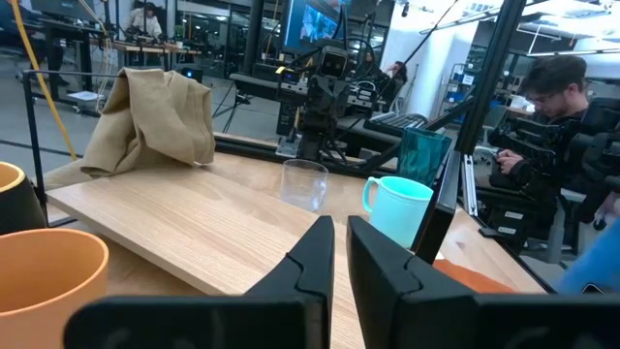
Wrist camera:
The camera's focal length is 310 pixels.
[request] Pulled directly away from the camera, would the light blue mug seen at column 403, row 197 lead the way ahead of the dark yellow-lined mug seen at column 22, row 217?
[reply] yes
[request] To correct an aim that landed on the light blue mug seen at column 403, row 197 when the dark yellow-lined mug seen at column 22, row 217 was the target, which way in the image should it move, right or left?
[reply] left
[request] After turning the image a quarter turn counterclockwise, would the light blue mug seen at column 403, row 197 sit above or below the orange cup seen at column 52, row 258?
[reply] above
[request] In the OpenGL convention, where the camera looks down the negative z axis, which object has the more negative z value, the light blue mug seen at column 403, row 197 or the orange cup seen at column 52, row 258?
[reply] the light blue mug
[request] Should someone behind the camera, looking the same way, grab the orange cup seen at column 52, row 258 with their left or right hand if they want to reach across their body?
[reply] right
[request] Would moving the gripper left in the camera's view bring it closer to the dark yellow-lined mug seen at column 22, row 217?
[reply] yes
